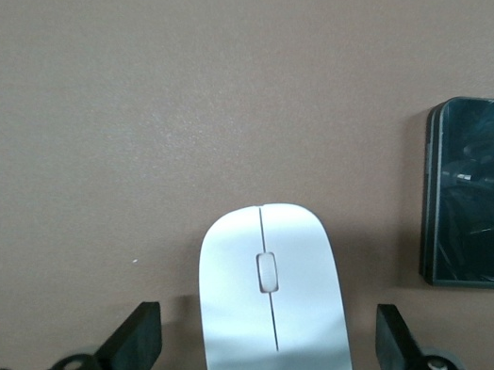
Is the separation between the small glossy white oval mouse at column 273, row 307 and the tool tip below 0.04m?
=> yes
